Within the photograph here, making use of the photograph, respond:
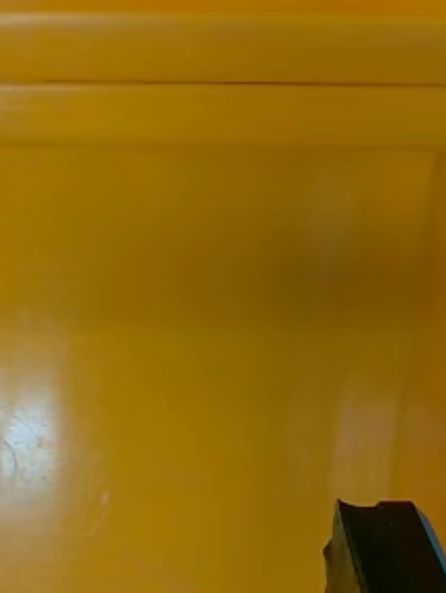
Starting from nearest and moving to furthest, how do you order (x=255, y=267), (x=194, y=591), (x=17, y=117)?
1. (x=17, y=117)
2. (x=255, y=267)
3. (x=194, y=591)

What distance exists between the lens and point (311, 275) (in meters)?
0.269

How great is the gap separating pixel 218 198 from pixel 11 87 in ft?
0.323

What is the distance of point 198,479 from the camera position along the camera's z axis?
30.3cm

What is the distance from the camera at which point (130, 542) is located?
1.029ft

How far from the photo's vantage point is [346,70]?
17.2 centimetres

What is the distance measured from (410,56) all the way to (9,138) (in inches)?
3.49

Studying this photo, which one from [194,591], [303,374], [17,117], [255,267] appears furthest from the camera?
[194,591]

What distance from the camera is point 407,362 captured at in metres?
0.289

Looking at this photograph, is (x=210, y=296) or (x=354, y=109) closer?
(x=354, y=109)

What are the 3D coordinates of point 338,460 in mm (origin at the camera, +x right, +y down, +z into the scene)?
(40, 57, 307)

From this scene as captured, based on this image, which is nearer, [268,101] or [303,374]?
[268,101]

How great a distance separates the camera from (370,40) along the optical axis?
16.9 cm

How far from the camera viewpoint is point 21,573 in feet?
1.033

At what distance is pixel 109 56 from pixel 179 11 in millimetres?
18

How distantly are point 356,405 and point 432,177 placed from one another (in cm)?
8.6

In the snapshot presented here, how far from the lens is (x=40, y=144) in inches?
6.75

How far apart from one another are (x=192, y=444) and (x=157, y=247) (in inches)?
3.04

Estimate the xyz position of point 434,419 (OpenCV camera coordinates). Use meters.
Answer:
(0.067, 0.038, 0.276)

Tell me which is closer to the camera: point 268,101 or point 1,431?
point 268,101

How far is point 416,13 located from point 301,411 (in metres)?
0.158

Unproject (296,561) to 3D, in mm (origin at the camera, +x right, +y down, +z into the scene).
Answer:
(27, 98, 328)

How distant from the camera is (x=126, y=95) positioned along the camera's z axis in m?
0.168
